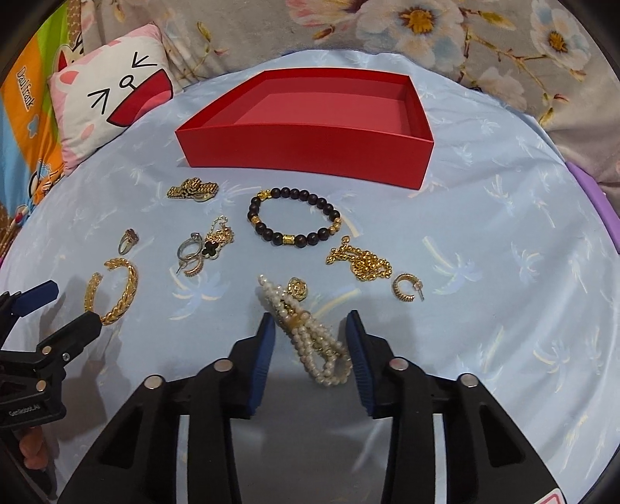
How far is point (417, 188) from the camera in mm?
185

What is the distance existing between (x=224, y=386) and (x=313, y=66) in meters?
0.541

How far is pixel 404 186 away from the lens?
0.616 ft

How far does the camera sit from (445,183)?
0.192 m

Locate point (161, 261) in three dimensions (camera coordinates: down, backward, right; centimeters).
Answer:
(0.1, -15.6, -11.3)

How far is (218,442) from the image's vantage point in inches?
1.75

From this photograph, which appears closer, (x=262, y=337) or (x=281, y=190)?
(x=262, y=337)

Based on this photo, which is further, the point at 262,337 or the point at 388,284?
the point at 388,284

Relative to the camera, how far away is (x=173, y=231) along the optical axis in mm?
173

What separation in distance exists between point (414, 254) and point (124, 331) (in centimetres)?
20.8

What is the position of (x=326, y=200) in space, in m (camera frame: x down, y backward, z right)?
(-0.045, -0.176, 0.011)

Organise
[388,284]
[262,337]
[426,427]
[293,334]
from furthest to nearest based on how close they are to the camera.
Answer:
1. [388,284]
2. [293,334]
3. [262,337]
4. [426,427]

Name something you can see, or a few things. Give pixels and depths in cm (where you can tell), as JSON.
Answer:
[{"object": "red box", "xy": [310, 144], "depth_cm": 17.8}, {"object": "pearl bracelet", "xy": [306, 333]}]

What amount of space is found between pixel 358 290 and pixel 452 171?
0.174 meters

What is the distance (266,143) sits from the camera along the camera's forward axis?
0.613ft

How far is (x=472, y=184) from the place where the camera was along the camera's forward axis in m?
0.188

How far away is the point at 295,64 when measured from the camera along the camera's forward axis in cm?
38.3
